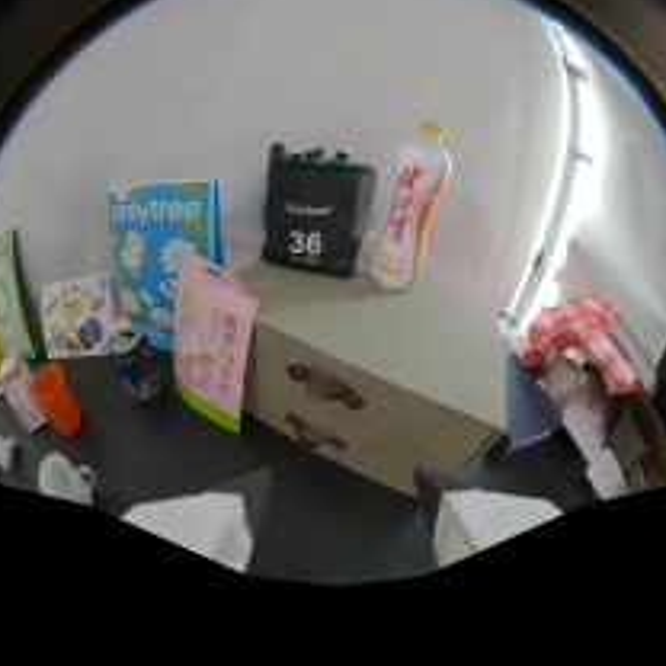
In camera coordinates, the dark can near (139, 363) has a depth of 29.9 centimeters.
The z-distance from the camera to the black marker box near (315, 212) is 31.2 centimeters.
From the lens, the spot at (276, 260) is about 36.5 centimeters away.
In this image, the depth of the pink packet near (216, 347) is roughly 30.1 centimeters.
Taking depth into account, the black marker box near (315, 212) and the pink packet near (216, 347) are 19.6 centimeters apart.
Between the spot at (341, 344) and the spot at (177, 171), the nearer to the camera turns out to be the spot at (341, 344).
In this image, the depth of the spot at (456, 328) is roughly 32.5 centimeters.
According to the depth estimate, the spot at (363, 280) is 38.0 centimeters from the camera.
